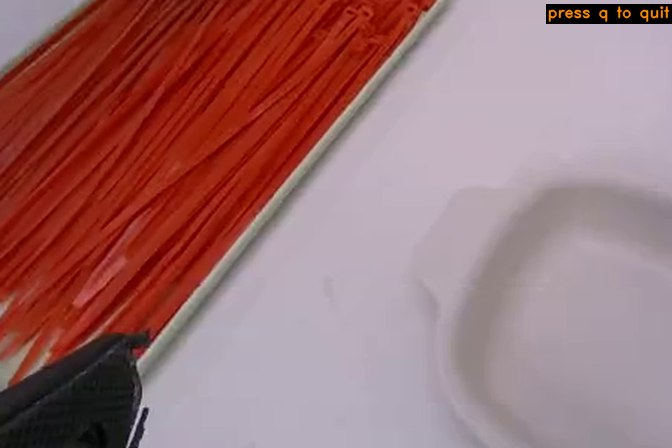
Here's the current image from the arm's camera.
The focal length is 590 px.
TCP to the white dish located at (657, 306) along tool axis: 15.0 centimeters.
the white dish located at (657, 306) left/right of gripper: Right.
